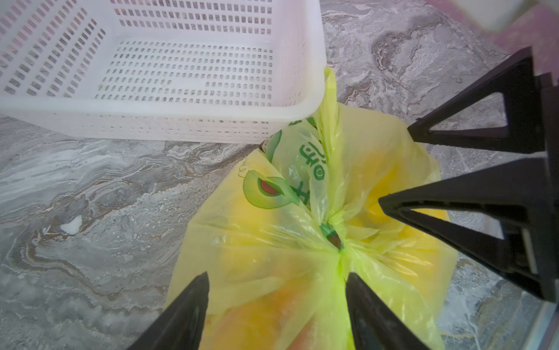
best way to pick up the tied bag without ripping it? gently, by the gathered top
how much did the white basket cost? Can't tell the basket's price from a photo.
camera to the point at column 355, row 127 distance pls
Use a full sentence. From the viewpoint of this photo, the point at column 355, row 127 is 18.6 centimeters away.
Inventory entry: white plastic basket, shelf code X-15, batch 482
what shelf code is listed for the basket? The listed shelf code is X-15.
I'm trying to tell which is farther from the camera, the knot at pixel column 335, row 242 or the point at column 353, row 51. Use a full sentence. Of the two, the knot at pixel column 335, row 242 and the point at column 353, row 51, the farther is the point at column 353, row 51.
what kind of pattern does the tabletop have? grey marble-like swirls
